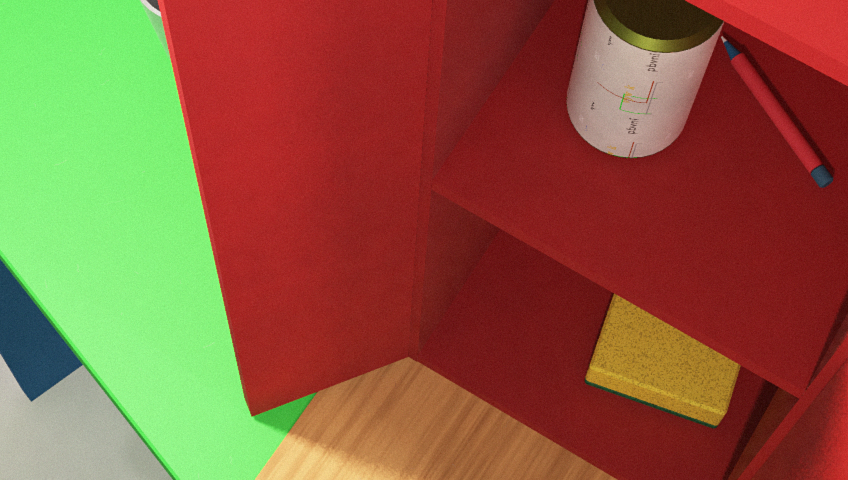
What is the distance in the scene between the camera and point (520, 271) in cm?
117.6

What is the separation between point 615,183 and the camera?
89.4 centimetres

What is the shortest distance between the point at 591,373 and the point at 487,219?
0.858 feet

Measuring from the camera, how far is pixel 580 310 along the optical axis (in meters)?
1.166

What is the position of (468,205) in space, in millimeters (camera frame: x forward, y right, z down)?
(892, 24, -18)

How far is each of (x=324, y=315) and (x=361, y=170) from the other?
0.186m

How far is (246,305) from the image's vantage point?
955 mm

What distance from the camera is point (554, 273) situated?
46.31 inches

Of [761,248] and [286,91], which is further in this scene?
[761,248]

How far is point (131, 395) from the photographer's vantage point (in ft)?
3.758

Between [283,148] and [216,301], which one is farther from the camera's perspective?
[216,301]

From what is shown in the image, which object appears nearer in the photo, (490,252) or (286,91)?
(286,91)

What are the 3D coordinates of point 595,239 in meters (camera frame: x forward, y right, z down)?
(0.880, 0.090, 0.000)

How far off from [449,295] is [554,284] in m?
0.082

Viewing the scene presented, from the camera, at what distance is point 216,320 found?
1.169 m

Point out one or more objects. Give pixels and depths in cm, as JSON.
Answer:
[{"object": "can", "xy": [638, 73], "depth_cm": 81.2}]

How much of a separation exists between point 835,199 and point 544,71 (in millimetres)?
171

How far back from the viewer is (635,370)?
1.114 meters
